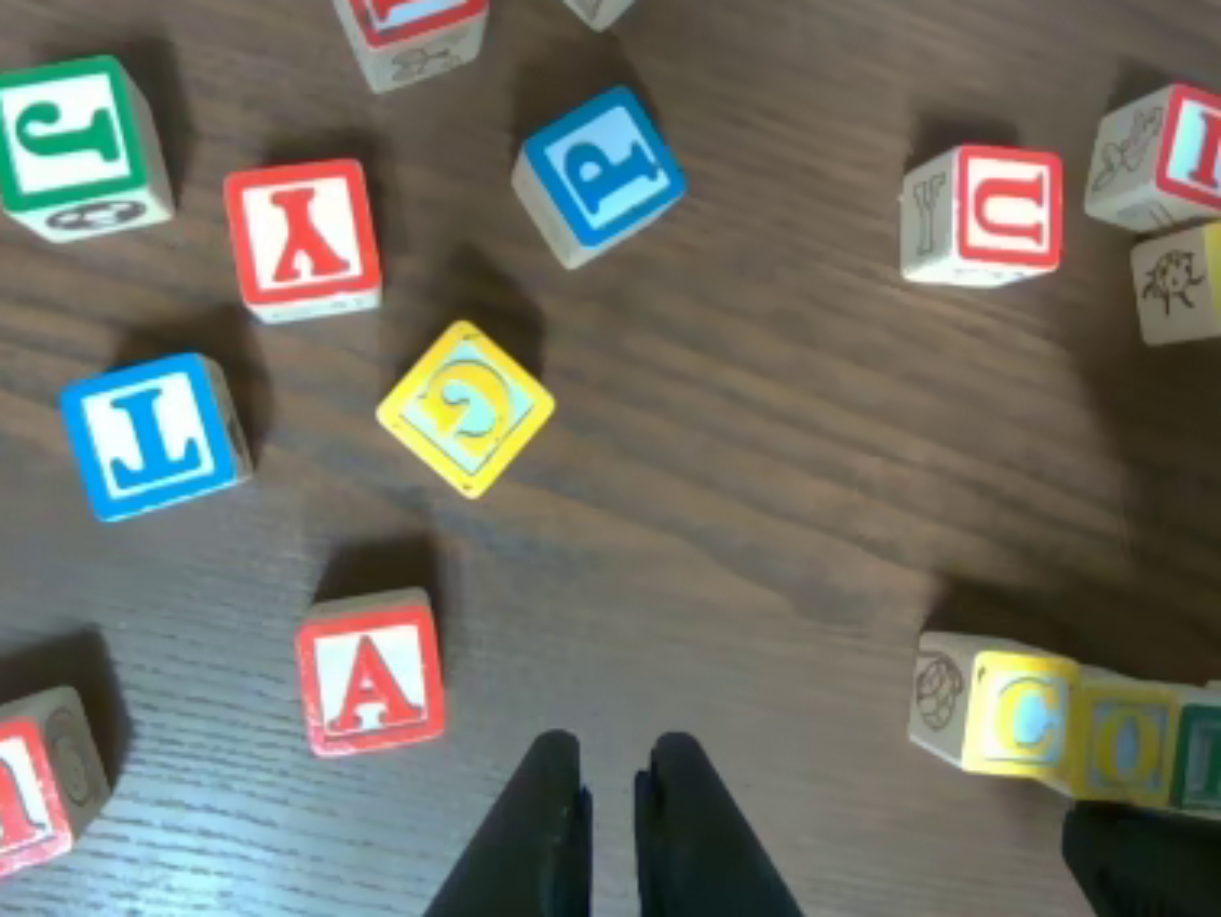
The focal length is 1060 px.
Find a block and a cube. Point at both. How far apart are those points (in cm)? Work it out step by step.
Block: at (69, 137), depth ≈ 22.3 cm
Cube: at (594, 170), depth ≈ 24.5 cm
Difference across the image ≈ 11.2 cm
Depth difference = 24.5 - 22.3 = 2.2 cm
Distance = √(difference across the image² + depth difference²) = √(11.2² + 2.2²) = 11.4 cm
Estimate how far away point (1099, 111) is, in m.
0.306
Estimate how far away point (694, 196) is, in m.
0.282
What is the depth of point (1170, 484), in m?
0.307
